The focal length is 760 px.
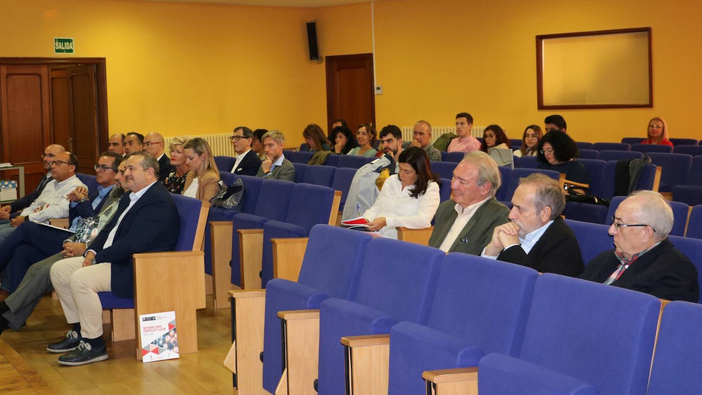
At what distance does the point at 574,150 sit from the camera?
269 inches

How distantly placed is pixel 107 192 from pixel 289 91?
9.01 metres

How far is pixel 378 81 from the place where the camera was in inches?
556

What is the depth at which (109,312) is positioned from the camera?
5.59 metres

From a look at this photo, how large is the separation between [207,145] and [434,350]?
13.9 feet

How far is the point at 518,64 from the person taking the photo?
12.2m

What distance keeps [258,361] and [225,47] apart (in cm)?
1087

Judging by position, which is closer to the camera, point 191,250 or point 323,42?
point 191,250

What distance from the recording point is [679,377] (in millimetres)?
2012

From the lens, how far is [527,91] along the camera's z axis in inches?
477

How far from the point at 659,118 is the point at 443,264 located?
8.00 m

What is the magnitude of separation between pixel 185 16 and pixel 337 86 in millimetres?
3198

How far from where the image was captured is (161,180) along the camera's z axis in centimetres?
727

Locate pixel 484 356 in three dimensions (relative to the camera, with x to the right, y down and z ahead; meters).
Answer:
(0.41, 0.49, 2.34)

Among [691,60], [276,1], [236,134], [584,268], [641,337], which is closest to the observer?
[641,337]

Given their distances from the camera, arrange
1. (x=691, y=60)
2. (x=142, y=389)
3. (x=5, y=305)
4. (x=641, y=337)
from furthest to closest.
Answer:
(x=691, y=60) > (x=5, y=305) > (x=142, y=389) > (x=641, y=337)

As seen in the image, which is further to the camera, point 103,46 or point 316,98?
point 316,98

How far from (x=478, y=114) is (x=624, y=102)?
2.45m

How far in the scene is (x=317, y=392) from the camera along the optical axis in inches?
126

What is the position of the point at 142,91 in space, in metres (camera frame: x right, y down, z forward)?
(-3.47, -1.77, 12.68)

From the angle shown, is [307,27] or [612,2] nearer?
[612,2]

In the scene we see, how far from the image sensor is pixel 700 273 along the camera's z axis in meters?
2.82

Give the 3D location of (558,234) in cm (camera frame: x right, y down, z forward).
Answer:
(87, 15, 321)
